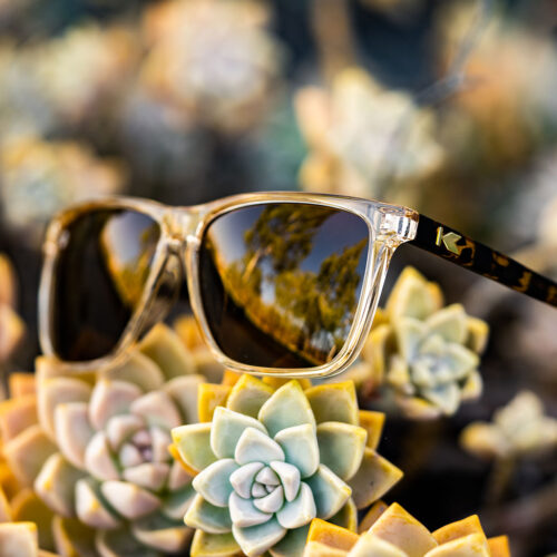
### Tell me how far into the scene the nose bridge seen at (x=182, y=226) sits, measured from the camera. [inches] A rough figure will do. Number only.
13

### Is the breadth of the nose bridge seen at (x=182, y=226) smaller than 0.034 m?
yes

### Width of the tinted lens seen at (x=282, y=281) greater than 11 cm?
no

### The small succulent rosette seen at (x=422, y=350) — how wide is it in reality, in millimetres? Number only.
48

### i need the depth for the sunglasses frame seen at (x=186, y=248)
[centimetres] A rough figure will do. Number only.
33

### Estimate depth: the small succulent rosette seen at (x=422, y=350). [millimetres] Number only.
308

